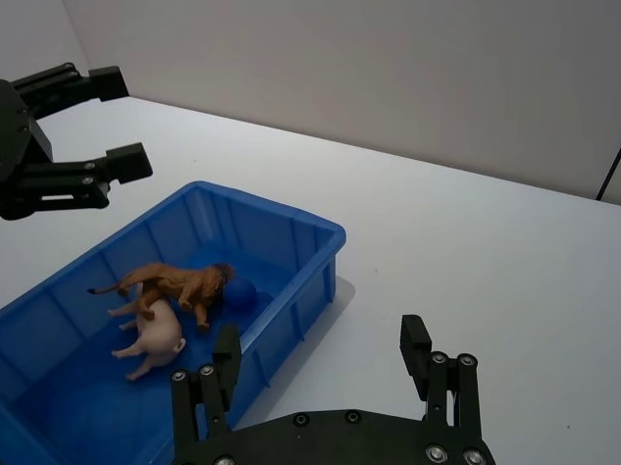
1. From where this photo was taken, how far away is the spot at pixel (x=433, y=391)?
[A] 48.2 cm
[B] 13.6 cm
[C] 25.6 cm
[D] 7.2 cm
B
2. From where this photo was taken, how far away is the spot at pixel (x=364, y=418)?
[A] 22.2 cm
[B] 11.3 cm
B
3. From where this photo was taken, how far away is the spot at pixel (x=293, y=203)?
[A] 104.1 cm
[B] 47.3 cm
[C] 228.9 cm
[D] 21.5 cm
B
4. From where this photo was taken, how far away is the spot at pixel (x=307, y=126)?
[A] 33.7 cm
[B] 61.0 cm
B
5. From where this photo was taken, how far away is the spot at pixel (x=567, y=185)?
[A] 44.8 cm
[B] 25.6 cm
A
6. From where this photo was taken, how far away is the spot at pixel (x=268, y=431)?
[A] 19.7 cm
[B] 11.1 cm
B
